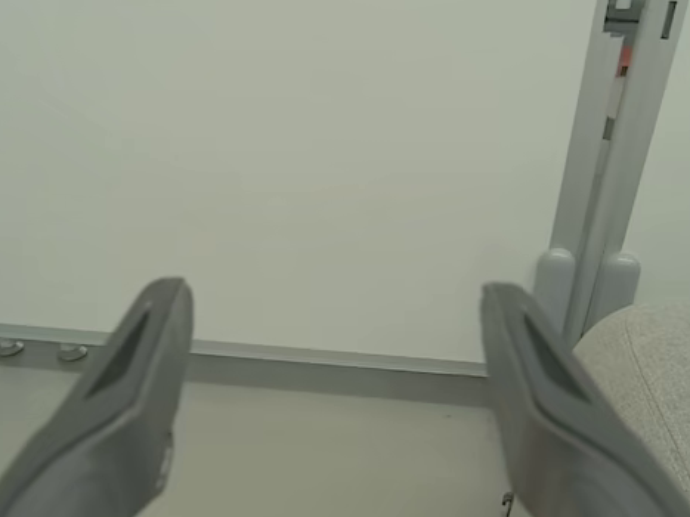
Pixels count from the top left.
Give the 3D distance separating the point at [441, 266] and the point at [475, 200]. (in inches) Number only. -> 3.2
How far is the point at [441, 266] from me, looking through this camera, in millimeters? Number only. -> 782
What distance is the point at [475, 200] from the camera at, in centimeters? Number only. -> 74.6
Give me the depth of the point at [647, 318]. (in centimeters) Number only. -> 47.9
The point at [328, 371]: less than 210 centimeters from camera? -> yes
